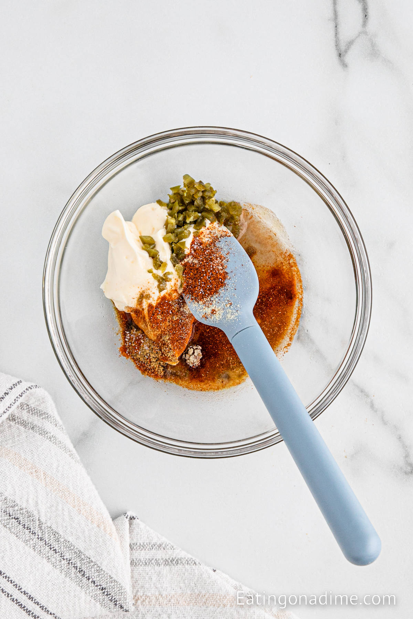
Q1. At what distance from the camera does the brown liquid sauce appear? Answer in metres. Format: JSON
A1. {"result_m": 0.396}

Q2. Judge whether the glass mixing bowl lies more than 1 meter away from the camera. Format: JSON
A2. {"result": false}

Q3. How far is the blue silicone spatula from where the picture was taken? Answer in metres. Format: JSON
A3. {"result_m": 0.344}

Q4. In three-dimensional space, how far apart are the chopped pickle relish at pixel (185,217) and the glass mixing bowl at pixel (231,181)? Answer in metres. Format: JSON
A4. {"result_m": 0.055}

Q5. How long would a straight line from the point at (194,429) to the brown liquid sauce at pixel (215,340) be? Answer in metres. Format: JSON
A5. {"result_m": 0.062}

